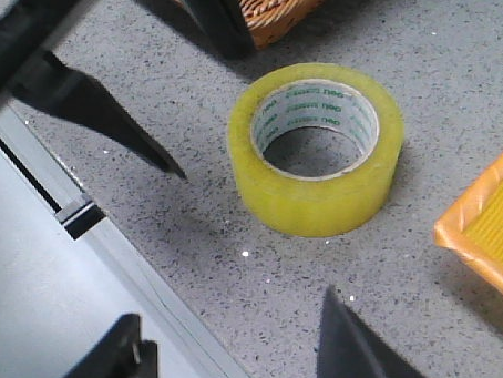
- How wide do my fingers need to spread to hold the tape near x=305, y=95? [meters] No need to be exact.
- Around 0.10 meters, I'd say.
